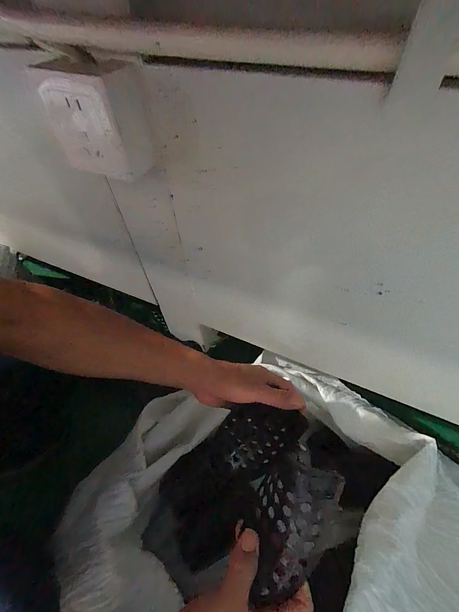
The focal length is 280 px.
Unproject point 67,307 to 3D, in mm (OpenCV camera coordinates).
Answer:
(-181, 2, 309)

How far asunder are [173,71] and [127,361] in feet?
0.96

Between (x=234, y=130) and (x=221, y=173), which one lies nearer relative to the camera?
(x=234, y=130)

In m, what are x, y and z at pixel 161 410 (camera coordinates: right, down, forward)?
(-0.133, 0.206, 0.543)

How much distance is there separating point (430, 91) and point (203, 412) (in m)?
0.54

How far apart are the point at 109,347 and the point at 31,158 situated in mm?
340

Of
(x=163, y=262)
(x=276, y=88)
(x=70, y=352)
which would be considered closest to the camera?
(x=276, y=88)

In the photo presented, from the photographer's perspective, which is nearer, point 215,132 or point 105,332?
point 215,132

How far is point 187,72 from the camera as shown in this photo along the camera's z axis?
0.22 metres

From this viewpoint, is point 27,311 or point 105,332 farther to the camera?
point 105,332

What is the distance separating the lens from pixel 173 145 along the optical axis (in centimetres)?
28.3

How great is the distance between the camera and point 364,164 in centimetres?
23.0

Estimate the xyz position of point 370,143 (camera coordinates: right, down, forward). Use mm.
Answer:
(110, -127, 215)

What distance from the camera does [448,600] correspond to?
34.6 centimetres

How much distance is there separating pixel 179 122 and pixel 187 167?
0.04 meters

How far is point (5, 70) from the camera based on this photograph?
1.037ft

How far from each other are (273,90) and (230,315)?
0.32 m

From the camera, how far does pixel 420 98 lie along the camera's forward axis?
18.1cm

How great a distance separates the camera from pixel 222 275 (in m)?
0.40

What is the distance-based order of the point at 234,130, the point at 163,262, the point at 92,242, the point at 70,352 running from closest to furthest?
the point at 234,130 → the point at 70,352 → the point at 163,262 → the point at 92,242

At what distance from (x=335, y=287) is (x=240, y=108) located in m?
0.20

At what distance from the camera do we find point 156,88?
249 mm

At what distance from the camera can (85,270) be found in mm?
605
